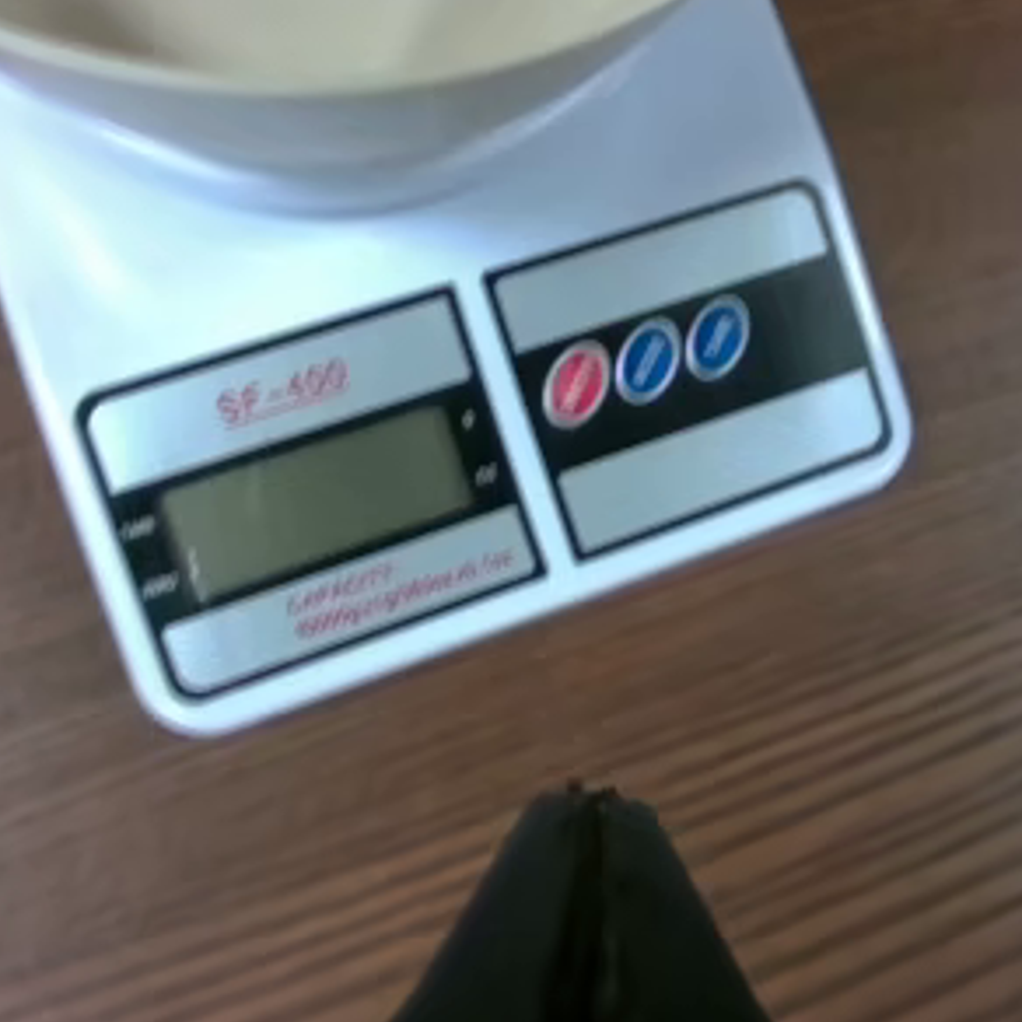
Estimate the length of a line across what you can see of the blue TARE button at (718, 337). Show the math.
Real size ≈ 1.7 cm
Opposite edges: (704, 380), (732, 297)
Size in the image = √((732 - 704)² + (380 - 297)²) = 88 px
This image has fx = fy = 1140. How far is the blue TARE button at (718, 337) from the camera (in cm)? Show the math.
Depth = focal length × real size / size in the image = 1140 × 1.7 / 88 = 22.0 cm
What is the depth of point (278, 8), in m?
0.192
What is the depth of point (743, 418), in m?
0.215
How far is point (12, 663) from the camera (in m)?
0.204
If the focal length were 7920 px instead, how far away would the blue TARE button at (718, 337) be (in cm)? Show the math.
Depth = focal length × real size / size in the image = 7920 × 1.7 / 88 = 153.0 cm
